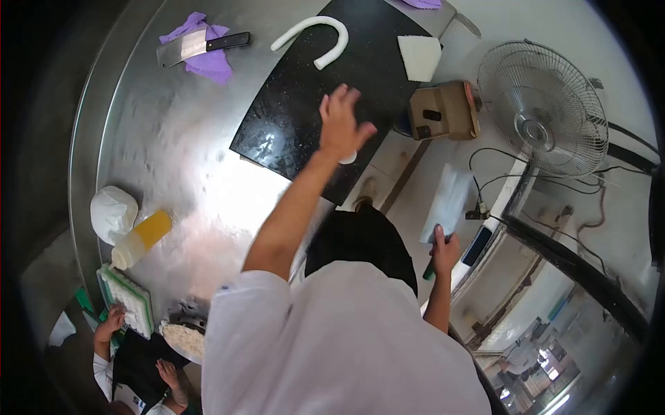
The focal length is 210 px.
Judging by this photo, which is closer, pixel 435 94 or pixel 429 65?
pixel 429 65

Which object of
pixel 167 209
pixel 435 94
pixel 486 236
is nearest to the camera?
pixel 167 209

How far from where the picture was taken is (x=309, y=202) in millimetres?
368

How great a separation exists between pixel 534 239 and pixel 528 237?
26mm

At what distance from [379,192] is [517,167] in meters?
0.902

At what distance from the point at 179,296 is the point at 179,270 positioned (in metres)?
0.148

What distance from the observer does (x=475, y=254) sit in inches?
28.01

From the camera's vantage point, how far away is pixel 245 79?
1.270 ft

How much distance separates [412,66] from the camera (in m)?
0.407

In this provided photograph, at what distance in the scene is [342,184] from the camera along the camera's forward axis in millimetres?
497

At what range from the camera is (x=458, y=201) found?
1.496 feet

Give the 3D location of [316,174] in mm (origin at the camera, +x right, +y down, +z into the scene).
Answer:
(-44, -76, 380)

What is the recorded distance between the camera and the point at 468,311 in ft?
2.636

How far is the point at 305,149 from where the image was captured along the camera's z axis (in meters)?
0.456

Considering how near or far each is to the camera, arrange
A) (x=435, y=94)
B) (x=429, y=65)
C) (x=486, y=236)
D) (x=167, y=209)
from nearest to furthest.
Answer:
(x=429, y=65) → (x=167, y=209) → (x=486, y=236) → (x=435, y=94)

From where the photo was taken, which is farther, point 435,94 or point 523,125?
point 435,94

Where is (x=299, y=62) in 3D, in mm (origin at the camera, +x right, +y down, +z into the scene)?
(-91, -345, 375)

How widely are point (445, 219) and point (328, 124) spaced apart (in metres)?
0.350

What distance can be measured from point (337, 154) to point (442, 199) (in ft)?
0.874

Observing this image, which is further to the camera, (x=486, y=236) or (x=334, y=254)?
(x=486, y=236)

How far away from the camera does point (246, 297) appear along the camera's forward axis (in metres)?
0.228

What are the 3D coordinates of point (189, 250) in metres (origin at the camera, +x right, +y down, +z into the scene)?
(-0.459, 0.100, 0.519)

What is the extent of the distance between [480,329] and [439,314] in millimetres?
538
